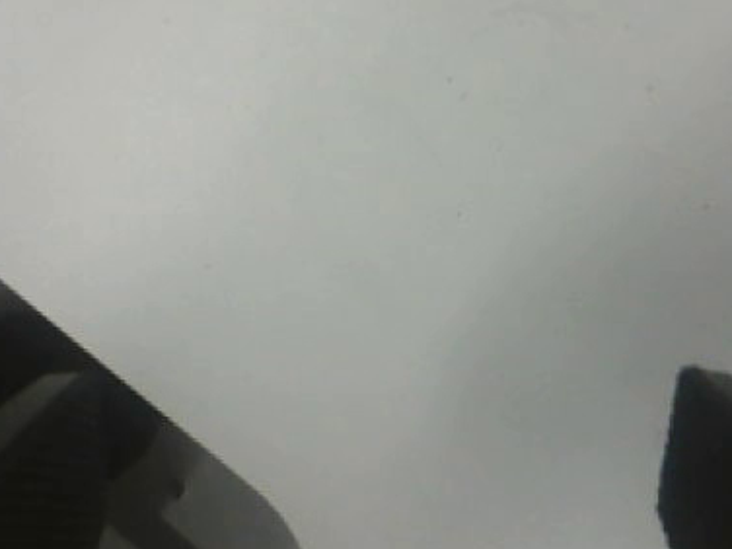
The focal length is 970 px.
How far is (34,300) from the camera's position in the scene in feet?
1.021

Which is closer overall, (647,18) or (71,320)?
(647,18)

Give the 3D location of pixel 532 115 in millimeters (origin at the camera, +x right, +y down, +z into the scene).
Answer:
(49, -46, 281)

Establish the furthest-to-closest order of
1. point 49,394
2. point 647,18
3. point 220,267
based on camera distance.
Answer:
1. point 220,267
2. point 647,18
3. point 49,394

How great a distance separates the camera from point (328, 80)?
0.288 meters

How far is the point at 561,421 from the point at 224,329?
10.5 centimetres

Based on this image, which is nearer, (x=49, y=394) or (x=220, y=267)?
(x=49, y=394)

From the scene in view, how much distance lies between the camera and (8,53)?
302 millimetres

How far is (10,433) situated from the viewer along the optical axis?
100mm

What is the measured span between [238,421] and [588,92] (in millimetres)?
146

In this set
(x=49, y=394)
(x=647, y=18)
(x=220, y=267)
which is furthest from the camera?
(x=220, y=267)

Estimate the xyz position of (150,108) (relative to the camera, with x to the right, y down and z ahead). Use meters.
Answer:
(-0.066, -0.051, 0.297)

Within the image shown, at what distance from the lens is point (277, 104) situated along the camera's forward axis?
291 mm

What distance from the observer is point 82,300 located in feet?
1.013

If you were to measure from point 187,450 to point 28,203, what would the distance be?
0.303 feet

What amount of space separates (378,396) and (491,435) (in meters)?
0.036

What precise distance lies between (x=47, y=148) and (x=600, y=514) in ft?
0.662

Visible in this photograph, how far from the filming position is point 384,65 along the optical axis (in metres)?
0.285

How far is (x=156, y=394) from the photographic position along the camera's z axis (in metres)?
0.309

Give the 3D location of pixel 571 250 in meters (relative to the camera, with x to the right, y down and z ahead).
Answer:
(0.060, -0.007, 0.285)

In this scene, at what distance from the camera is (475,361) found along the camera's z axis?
0.294 metres

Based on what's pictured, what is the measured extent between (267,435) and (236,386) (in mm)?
18

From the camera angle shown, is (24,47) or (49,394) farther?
(24,47)
